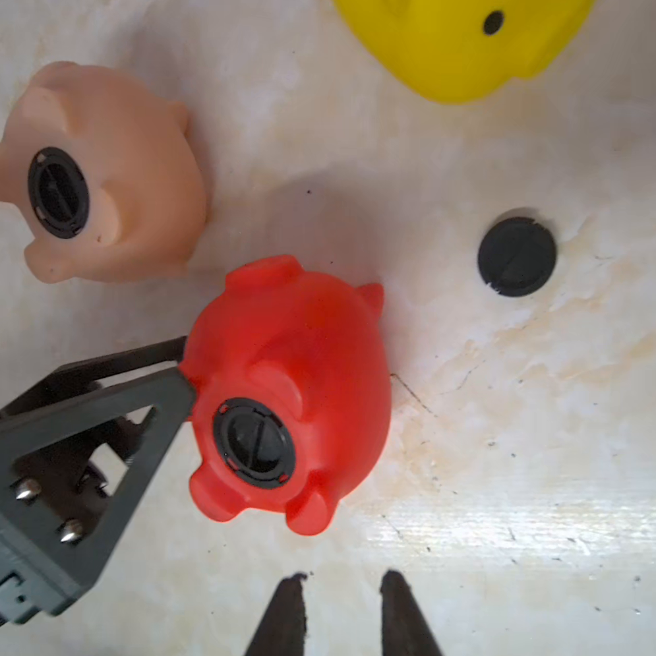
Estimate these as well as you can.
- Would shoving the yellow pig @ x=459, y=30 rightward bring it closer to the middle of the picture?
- No.
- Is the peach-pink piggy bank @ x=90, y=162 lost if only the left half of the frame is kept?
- No.
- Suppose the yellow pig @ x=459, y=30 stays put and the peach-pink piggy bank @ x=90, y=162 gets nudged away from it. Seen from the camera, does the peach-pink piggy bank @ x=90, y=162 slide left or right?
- Left.
